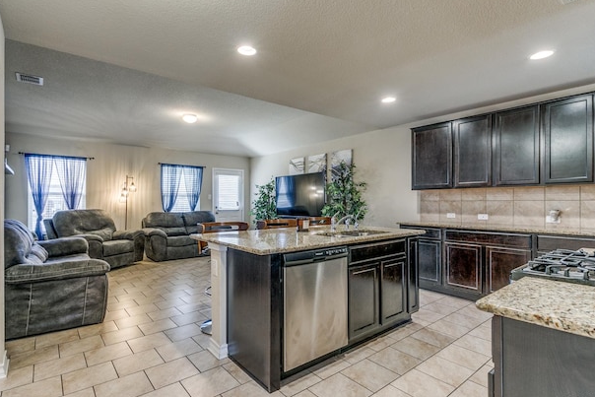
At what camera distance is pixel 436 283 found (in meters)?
4.22

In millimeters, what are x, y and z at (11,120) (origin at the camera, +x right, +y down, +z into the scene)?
(-5101, -1388, 5373)

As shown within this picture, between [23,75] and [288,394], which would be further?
[23,75]

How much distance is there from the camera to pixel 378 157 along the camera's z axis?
5584 mm

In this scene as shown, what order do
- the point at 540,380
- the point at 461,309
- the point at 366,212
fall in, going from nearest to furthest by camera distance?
the point at 540,380
the point at 461,309
the point at 366,212

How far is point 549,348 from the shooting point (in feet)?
2.89

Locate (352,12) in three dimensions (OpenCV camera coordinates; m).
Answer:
(0.37, -1.26, 2.07)

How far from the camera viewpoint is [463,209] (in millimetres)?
4481

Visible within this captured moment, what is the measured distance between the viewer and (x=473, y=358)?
2.52 meters

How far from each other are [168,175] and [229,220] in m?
2.04

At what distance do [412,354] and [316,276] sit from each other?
115cm

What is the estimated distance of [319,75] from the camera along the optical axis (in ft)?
10.2

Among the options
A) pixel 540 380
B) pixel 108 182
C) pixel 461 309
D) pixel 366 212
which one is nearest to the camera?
pixel 540 380

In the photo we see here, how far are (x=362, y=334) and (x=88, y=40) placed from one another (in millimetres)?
3331

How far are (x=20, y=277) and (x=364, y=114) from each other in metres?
4.44

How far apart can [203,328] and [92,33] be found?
2740mm

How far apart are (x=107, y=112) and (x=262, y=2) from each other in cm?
436

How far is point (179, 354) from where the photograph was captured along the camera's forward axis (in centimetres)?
256

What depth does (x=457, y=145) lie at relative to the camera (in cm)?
421

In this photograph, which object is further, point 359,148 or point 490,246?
point 359,148

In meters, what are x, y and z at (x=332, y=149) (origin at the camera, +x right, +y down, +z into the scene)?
(0.75, -1.06, 6.52)

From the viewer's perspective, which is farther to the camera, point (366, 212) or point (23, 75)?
point (366, 212)

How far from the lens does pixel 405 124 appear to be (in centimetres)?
512
